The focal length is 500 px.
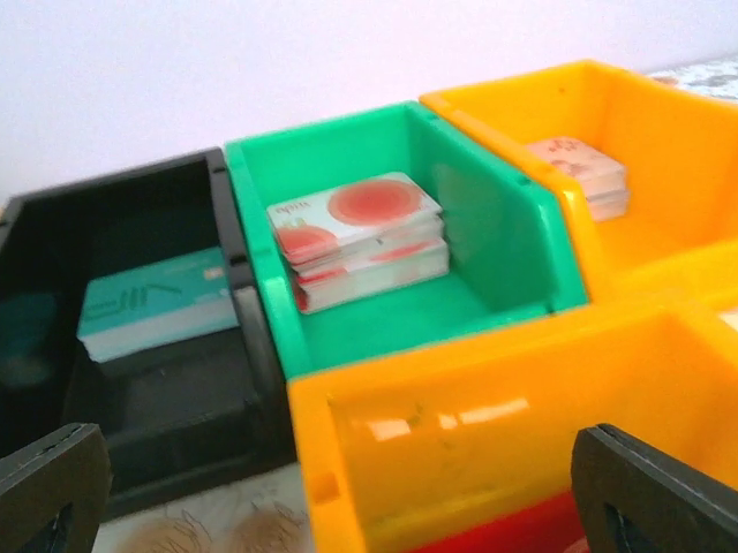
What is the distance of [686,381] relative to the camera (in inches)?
5.56

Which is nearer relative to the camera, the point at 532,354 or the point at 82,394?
the point at 532,354

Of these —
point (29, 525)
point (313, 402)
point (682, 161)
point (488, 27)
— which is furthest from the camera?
point (488, 27)

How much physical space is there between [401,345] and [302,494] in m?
0.089

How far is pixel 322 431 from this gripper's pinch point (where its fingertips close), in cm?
2.8

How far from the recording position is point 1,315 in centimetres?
20.6

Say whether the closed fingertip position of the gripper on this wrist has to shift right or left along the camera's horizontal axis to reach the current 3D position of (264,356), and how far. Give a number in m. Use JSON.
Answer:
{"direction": "left", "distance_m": 0.031}

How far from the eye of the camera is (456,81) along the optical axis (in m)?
0.483

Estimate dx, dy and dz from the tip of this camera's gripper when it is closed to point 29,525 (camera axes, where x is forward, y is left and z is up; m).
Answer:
(-0.024, 0.045, -0.003)

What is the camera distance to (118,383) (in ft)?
0.811

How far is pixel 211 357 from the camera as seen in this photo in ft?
0.840

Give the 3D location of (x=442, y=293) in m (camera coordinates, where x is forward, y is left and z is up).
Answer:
(0.280, -0.040, -0.009)

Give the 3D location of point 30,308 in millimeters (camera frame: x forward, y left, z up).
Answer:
(231, 166, -16)

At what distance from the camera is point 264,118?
1.521 feet

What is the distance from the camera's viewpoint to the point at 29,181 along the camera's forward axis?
0.448 m

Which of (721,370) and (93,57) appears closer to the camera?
(721,370)

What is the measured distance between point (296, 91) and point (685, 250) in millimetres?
334

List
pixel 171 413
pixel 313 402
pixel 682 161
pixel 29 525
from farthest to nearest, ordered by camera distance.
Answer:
pixel 682 161, pixel 171 413, pixel 313 402, pixel 29 525

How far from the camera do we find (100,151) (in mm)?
447

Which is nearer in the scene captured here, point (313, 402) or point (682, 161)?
point (313, 402)

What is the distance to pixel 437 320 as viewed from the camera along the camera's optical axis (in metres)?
0.264

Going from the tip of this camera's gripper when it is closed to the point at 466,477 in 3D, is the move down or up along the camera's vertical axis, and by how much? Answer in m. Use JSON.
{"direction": "down", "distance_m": 0.030}

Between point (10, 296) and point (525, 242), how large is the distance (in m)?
0.231

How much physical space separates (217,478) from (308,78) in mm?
374

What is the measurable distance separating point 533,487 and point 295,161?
0.689ft

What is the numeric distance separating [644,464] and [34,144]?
0.518 metres

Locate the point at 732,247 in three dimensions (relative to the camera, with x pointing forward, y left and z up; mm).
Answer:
(218, -151, 12)
